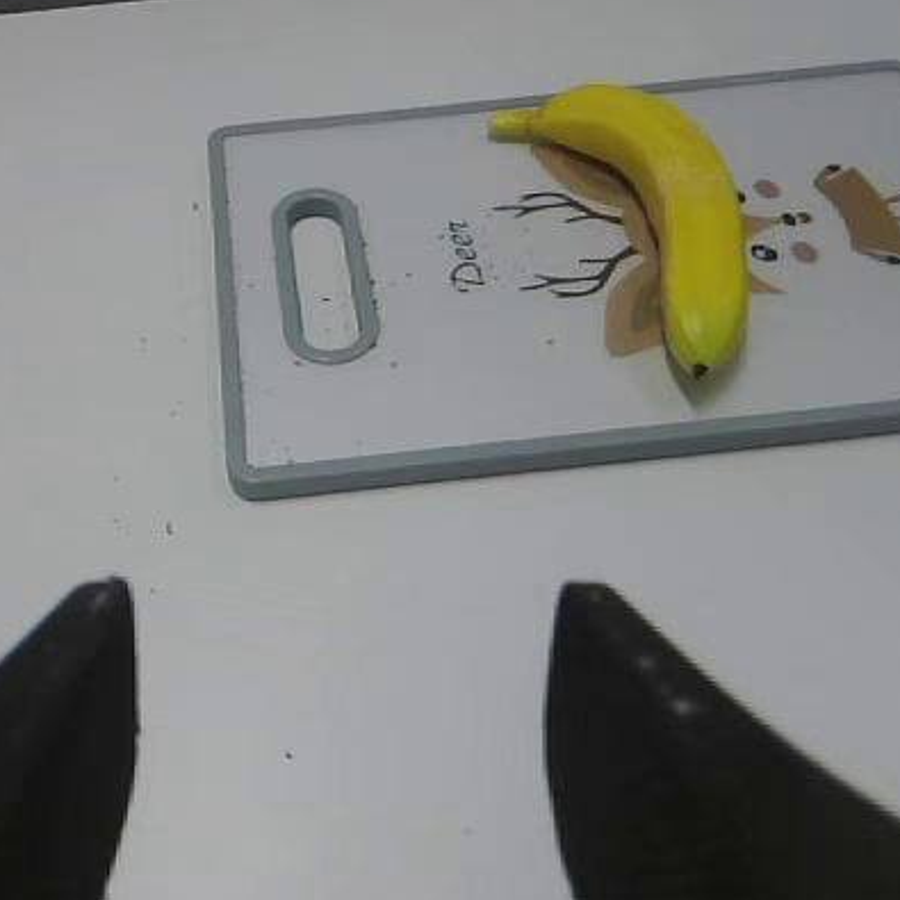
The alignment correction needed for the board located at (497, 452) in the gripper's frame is 6 cm to the right and 11 cm down.
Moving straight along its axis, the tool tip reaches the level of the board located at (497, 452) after 28 cm.
